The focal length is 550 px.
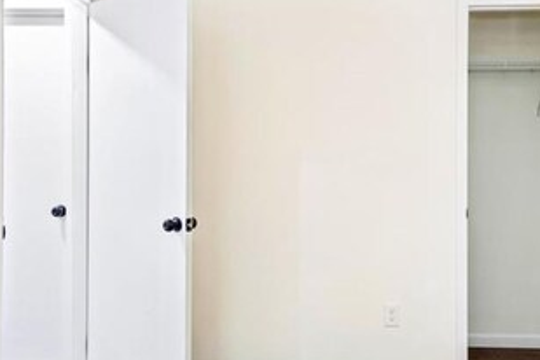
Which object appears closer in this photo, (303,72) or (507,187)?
(303,72)

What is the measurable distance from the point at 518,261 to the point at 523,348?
0.58 m

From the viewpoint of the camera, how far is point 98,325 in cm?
286

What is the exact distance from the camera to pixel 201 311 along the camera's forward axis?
121 inches

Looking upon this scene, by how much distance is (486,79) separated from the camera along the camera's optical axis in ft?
11.9

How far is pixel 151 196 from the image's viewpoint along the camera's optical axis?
2.65 meters

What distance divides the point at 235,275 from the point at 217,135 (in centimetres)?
78

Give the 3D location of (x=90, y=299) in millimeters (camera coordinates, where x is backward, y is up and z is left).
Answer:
(-2907, -622, 917)

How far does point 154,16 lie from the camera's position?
8.63 ft

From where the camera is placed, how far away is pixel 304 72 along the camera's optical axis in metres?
3.01

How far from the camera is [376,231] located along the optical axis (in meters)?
2.94

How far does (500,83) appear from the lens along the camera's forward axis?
3.62 metres

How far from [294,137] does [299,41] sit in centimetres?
52

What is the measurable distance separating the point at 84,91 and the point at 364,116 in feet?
4.81

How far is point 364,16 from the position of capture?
2.96 m

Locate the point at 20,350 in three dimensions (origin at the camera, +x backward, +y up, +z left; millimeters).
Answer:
(-3239, -977, 1410)

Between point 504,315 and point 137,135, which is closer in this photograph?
point 137,135

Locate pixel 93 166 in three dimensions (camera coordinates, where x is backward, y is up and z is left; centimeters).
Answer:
(-289, 6, 88)

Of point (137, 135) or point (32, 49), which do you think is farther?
point (32, 49)

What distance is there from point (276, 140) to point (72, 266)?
4.13 feet

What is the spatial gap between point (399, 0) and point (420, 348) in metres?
1.88
